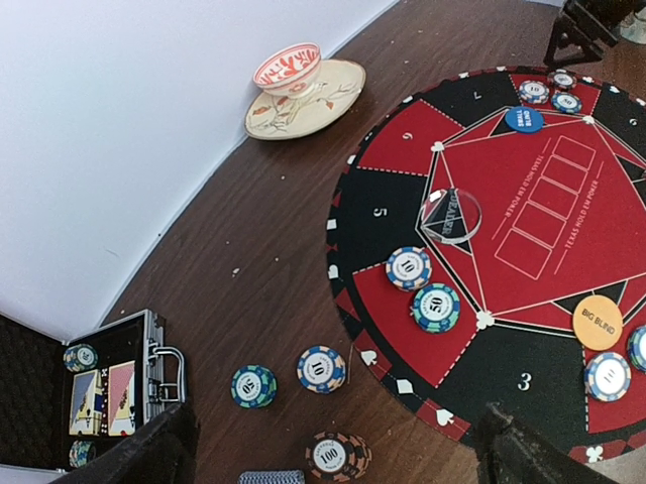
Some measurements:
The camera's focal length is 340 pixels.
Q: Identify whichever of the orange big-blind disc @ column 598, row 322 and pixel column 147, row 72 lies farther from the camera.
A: Pixel column 147, row 72
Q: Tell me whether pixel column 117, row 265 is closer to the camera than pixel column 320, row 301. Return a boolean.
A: False
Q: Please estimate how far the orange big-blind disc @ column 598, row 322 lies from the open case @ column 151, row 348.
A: About 45.3 centimetres
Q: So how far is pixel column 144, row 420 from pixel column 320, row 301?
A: About 23.3 centimetres
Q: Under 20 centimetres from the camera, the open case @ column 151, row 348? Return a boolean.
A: False
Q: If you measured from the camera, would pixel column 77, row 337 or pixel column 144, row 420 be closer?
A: Pixel column 144, row 420
